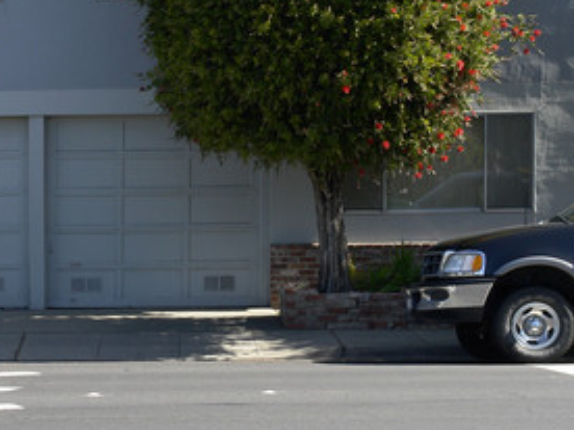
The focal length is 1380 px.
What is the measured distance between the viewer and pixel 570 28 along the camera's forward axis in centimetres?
1779

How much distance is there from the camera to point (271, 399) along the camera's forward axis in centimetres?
1070

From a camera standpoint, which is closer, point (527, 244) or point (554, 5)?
point (527, 244)

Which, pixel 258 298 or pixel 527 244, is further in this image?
pixel 258 298

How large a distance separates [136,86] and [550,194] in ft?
17.8

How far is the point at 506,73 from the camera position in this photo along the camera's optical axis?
17719 millimetres

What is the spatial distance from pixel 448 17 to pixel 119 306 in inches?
238

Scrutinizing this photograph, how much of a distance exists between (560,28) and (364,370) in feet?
22.3

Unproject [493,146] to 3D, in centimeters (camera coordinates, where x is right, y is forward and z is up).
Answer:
(263, 1786, 88)

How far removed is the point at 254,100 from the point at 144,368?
2955mm

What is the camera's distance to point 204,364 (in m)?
13.7

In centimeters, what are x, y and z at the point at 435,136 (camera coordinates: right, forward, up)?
(157, 1477, 84)

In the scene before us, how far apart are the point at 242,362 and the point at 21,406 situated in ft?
12.5

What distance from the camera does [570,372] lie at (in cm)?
1228

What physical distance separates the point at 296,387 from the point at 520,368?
238 centimetres

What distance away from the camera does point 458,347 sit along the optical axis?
14.6 meters

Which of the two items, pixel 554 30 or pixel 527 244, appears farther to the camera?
pixel 554 30

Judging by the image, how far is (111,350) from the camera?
571 inches

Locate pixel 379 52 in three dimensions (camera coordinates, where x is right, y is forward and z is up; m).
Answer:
(0.92, 13.76, 1.61)

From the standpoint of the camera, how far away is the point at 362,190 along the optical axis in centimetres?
1762

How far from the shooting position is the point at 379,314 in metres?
15.5
